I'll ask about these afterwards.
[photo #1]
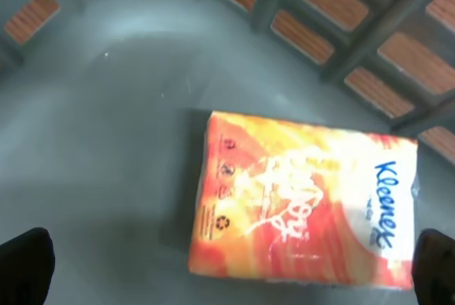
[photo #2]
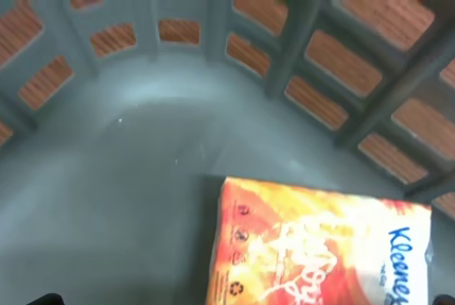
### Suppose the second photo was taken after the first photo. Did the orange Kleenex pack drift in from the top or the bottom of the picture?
The top

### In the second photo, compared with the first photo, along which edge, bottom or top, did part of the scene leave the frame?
Bottom

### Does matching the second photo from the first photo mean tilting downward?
No

